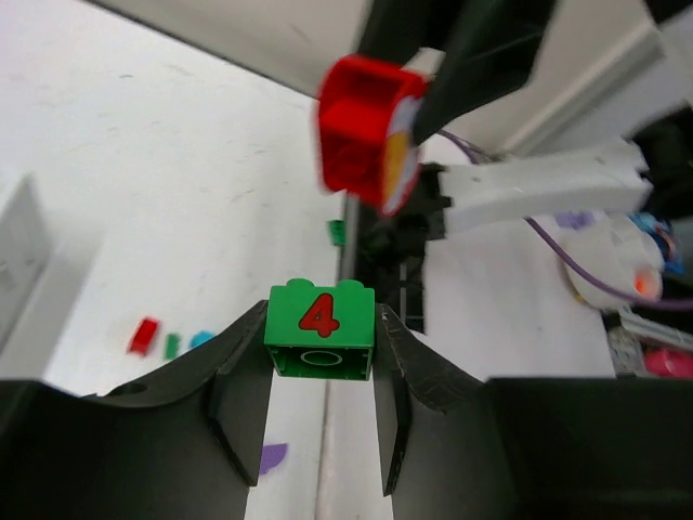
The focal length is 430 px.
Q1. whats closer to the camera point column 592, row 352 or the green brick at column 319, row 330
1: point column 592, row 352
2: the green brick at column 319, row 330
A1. 2

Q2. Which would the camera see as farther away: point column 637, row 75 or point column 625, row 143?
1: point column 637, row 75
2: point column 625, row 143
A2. 1

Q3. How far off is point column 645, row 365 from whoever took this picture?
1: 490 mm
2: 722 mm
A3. 2

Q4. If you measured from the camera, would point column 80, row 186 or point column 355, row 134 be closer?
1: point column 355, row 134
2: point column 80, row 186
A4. 1

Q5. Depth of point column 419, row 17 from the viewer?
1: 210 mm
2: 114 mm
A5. 1

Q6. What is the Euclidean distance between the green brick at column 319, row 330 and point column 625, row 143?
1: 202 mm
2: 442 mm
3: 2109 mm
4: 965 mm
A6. 2

